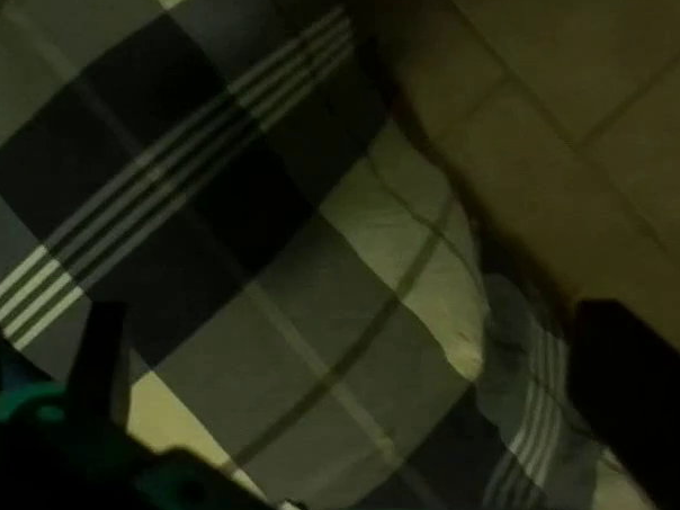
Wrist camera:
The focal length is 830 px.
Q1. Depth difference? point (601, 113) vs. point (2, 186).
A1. ~0.80 m

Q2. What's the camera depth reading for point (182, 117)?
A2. ~0.48 m

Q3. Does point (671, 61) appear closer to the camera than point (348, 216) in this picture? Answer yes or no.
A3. no

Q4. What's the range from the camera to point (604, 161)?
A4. ~1.26 m

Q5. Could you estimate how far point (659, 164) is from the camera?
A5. ~1.28 m

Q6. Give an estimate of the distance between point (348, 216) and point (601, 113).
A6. ~0.81 m

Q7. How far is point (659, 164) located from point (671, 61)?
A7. ~0.15 m

